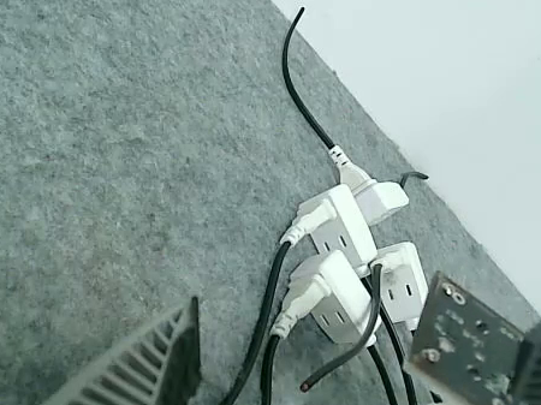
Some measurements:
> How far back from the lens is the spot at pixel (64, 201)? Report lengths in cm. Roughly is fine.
around 21 cm
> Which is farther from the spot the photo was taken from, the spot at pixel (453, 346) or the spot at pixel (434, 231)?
the spot at pixel (434, 231)
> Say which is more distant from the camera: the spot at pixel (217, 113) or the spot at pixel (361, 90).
the spot at pixel (361, 90)
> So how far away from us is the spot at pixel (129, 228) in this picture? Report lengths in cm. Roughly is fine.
around 23 cm
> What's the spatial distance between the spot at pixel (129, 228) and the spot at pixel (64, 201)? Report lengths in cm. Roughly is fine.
around 3 cm
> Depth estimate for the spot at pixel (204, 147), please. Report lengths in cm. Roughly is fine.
around 29 cm
